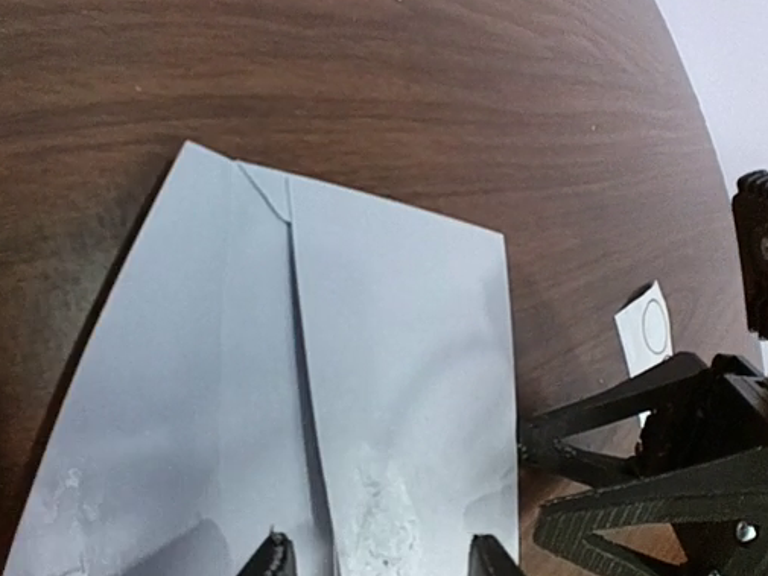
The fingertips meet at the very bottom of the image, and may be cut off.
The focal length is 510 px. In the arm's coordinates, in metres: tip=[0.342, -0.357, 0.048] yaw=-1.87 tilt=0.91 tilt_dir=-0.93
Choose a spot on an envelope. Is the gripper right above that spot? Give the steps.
Envelope: at (294, 370)
Where the gripper would land: (295, 529)
Error right in the picture ≈ -0.001 m
Error up in the picture ≈ 0.041 m
Picture right, in the arm's axes = (cos(yaw), sin(yaw)) = (cos(-1.87), sin(-1.87)) = (-0.295, -0.956)
Picture up, in the arm's axes = (-sin(yaw), cos(yaw)) = (0.956, -0.295)
Move = error right * picture right + error up * picture up = -0.001 * (-0.295, -0.956) + 0.041 * (0.956, -0.295) = (0.039, -0.011) m
New position = tip + move = (0.342, -0.357) + (0.039, -0.011) = (0.381, -0.368) m
Length of the move = sqrt(0.039^2 + (-0.011)^2) = 0.041 m
Lined up (within 0.02 m)? 0.041 >= 0.02, so no
